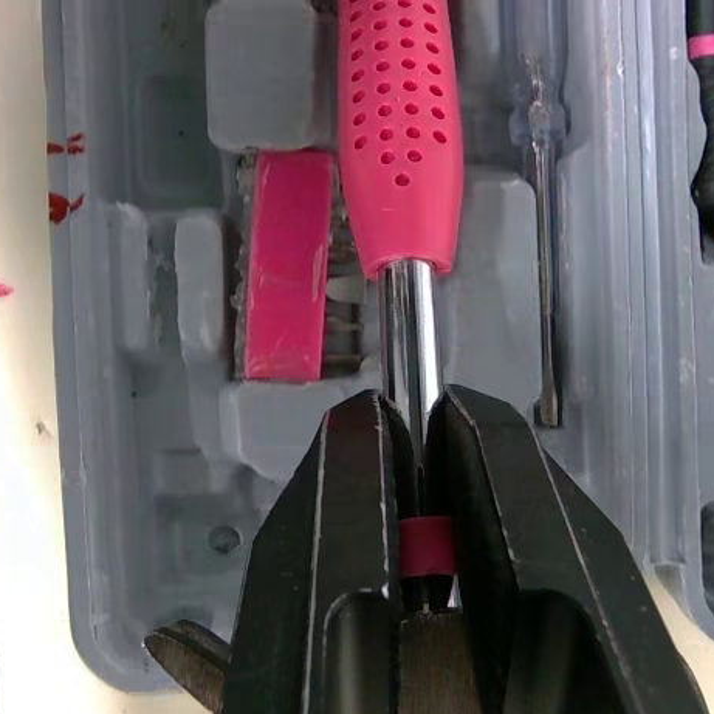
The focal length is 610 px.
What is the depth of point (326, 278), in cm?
12.3
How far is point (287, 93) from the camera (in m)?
0.120
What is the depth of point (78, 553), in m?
0.120
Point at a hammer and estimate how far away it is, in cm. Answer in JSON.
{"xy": [401, 188], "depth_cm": 10.0}
